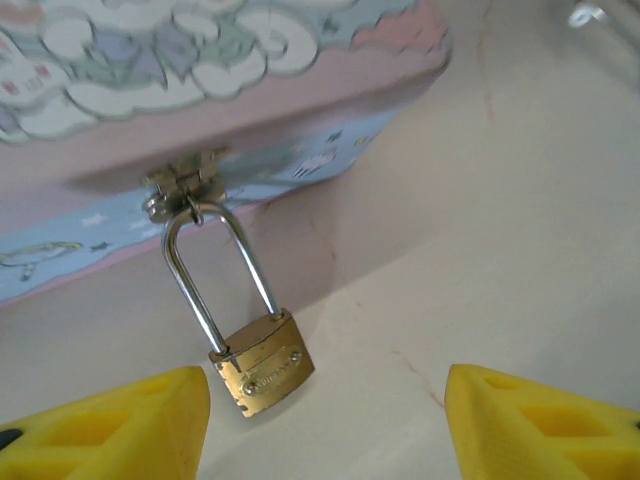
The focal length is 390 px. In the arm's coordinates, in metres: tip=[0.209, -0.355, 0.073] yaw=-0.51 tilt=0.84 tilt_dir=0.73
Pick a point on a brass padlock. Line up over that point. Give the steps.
Brass padlock: at (263, 362)
Where the gripper would land: (283, 382)
Gap right in the picture: about -0.008 m
Gap up in the picture: about 0.006 m
Picture right, in the arm's axes = (cos(yaw), sin(yaw)) = (cos(-0.51), sin(-0.51)) = (0.873, -0.488)
Picture up, in the arm's axes = (-sin(yaw), cos(yaw)) = (0.488, 0.873)
Move = gap right * picture right + gap up * picture up = -0.008 * (0.873, -0.488) + 0.006 * (0.488, 0.873) = (-0.004, 0.009) m
Target = tip + move = (0.209, -0.355) + (-0.004, 0.009) = (0.205, -0.346) m
Distance to move = sqrt((-0.004)^2 + 0.009^2) = 0.010 m
Lined up before moving (within 0.02 m)? 0.010 < 0.02, so yes
